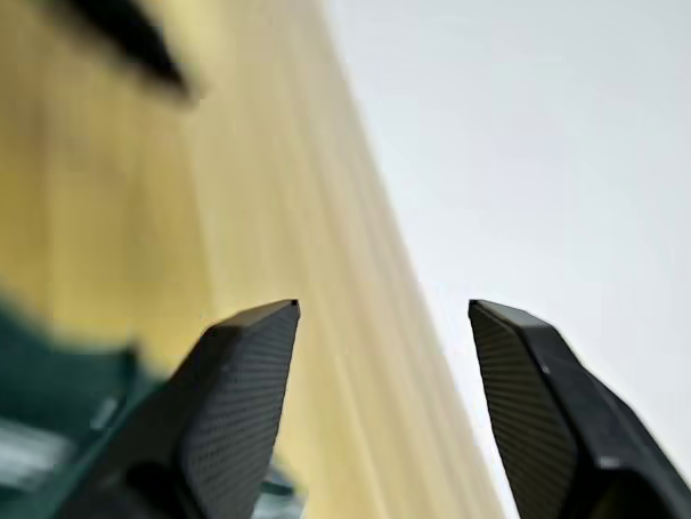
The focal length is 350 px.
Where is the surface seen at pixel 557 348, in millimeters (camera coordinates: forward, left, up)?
(64, -40, -17)

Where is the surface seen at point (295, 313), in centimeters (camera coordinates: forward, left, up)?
(10.0, 1.4, -1.6)

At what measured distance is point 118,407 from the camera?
6.91 inches

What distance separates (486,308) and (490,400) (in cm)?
2.3

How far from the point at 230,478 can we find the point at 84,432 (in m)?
0.146

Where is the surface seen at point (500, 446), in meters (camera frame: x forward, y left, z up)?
(0.077, -0.035, -0.043)

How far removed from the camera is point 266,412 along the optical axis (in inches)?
3.05

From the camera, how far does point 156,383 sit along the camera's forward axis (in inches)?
7.85

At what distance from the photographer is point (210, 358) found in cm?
6.5

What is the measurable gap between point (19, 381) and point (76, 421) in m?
0.030

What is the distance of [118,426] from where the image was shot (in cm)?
17.2

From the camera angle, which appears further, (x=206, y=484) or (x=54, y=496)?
(x=54, y=496)

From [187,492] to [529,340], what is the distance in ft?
0.211

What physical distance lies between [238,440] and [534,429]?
2.17 inches

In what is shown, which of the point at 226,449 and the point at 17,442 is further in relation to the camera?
the point at 17,442

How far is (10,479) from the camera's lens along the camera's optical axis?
132mm

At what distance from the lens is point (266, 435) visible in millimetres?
77

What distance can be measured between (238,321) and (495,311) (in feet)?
0.198

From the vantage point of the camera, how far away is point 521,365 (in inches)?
2.58

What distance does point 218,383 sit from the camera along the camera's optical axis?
61 mm
